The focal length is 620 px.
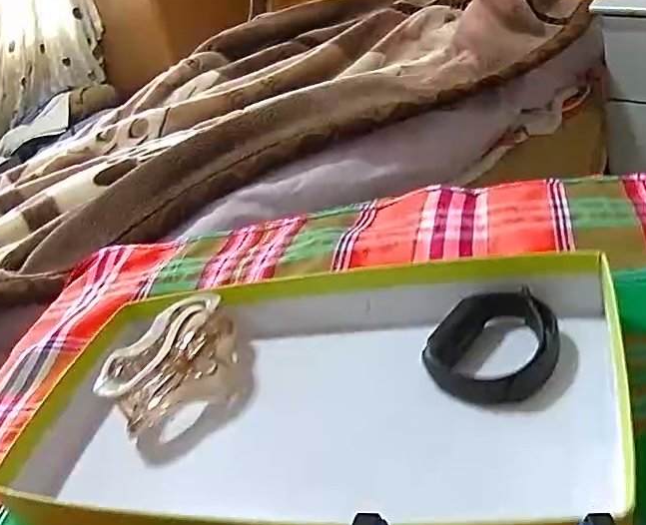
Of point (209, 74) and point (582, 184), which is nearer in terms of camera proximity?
point (582, 184)

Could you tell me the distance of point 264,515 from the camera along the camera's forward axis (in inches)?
8.94

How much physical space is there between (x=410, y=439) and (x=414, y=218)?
0.624ft

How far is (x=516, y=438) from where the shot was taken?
22.0 centimetres

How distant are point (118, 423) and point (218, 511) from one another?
10.7cm

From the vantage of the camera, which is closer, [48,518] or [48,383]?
[48,518]

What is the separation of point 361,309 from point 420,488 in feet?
0.386

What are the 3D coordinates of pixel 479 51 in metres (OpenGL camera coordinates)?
(0.215, 0.320, -0.860)

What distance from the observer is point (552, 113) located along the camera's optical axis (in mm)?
888

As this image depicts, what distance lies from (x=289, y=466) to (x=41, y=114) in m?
2.556

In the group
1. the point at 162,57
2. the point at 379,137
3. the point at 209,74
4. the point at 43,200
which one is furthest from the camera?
the point at 162,57

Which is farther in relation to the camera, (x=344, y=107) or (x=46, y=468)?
(x=344, y=107)

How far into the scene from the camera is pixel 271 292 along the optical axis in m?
0.332

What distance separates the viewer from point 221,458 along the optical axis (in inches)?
10.40

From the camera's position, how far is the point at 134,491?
0.263 meters

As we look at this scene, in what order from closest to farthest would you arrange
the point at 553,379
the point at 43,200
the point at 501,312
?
1. the point at 553,379
2. the point at 501,312
3. the point at 43,200

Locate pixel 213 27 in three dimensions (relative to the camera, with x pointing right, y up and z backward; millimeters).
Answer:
(-421, 833, -2055)

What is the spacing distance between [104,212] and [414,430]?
20.74 inches

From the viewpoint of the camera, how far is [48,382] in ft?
1.272

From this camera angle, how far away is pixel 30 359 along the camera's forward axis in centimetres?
41.3

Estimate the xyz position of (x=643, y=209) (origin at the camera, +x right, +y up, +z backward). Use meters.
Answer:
(0.197, 0.040, -0.348)

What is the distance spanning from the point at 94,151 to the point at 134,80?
1296 millimetres

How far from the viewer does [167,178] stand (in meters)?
0.689
